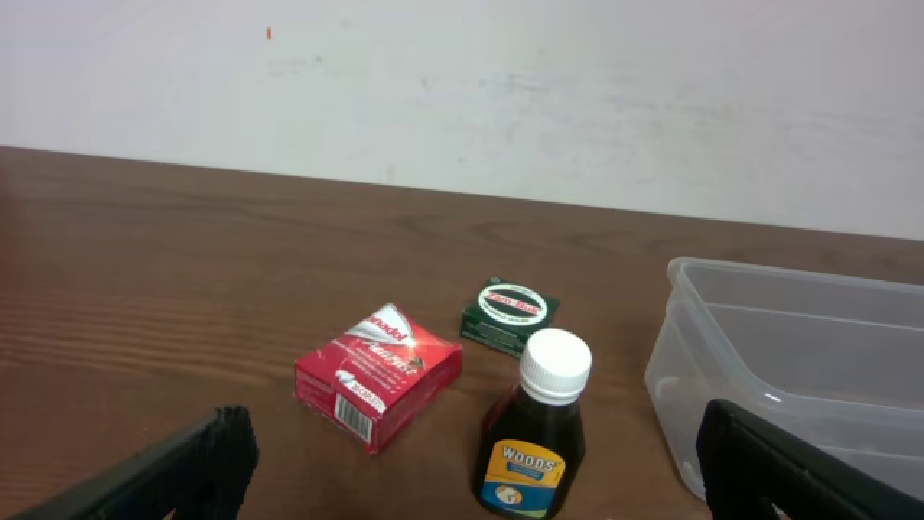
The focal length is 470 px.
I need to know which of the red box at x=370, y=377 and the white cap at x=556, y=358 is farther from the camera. the red box
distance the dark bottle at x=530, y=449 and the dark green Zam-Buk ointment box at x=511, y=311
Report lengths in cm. 15.8 centimetres
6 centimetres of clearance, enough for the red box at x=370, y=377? no
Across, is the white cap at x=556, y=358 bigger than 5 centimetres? no
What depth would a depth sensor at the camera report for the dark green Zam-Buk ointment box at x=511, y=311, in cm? 37.1 centimetres
